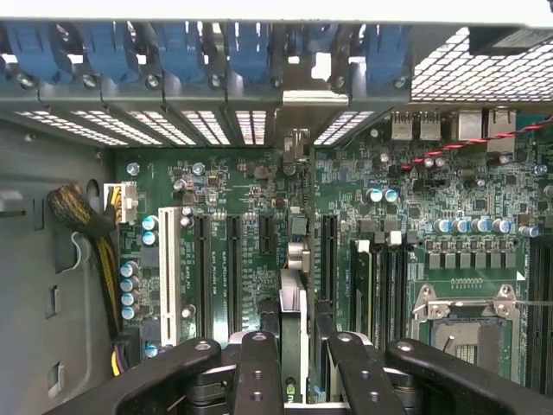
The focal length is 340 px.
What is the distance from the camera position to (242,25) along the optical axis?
0.094 m

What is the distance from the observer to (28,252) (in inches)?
5.77

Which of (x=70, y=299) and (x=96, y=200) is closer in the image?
(x=70, y=299)

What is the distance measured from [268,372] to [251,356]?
10 mm

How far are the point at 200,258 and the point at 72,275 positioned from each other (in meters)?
0.072

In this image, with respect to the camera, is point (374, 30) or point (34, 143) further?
point (34, 143)

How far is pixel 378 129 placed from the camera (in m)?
0.217

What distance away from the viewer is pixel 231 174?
0.724ft

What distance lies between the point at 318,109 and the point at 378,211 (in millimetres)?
121

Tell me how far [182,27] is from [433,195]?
191 millimetres

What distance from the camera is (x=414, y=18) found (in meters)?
0.072

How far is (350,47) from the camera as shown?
0.108 meters

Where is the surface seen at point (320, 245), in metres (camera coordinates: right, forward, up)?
(0.029, 0.223, -0.022)

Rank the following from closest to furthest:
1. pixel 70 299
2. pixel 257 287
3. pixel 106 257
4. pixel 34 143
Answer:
pixel 34 143 → pixel 70 299 → pixel 106 257 → pixel 257 287

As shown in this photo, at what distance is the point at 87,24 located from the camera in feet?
0.301

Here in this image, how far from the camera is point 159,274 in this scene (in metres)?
0.222

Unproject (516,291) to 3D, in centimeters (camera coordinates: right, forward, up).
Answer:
(16.5, 23.1, -5.5)

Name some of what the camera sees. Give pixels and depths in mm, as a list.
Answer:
- CPU socket [462,324]: 228 mm
- gpu [293,298]: 141 mm
